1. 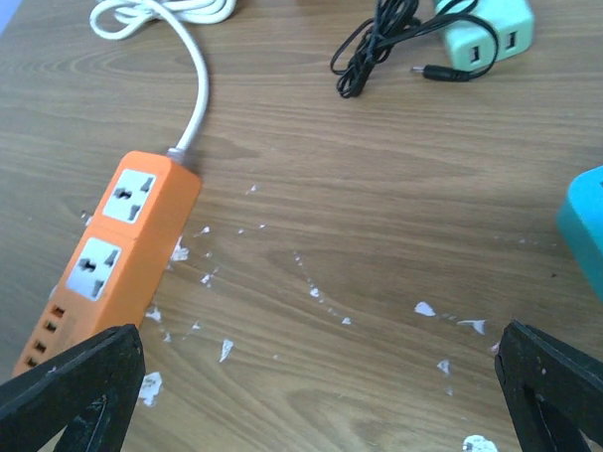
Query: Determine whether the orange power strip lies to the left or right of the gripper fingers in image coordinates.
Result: left
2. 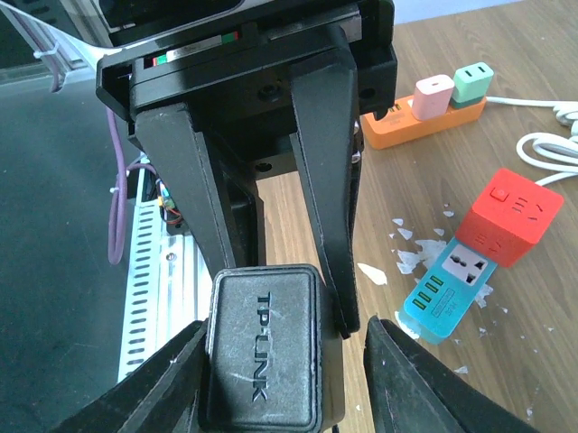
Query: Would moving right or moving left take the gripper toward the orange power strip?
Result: right
